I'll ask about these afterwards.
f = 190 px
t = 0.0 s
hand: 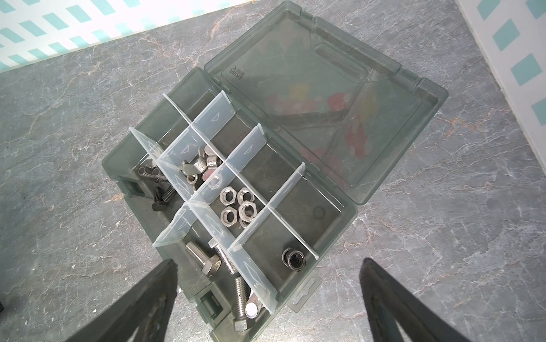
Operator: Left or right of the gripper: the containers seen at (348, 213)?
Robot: right
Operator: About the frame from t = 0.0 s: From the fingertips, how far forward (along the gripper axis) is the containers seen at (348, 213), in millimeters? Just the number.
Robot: 109
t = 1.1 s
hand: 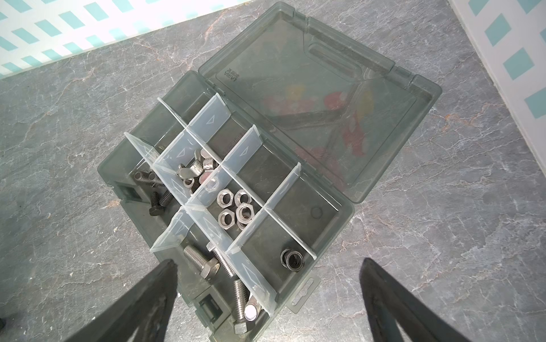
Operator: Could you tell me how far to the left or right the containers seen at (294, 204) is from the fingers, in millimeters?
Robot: right: 39
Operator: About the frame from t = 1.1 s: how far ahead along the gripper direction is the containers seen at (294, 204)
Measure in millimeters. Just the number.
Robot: 147
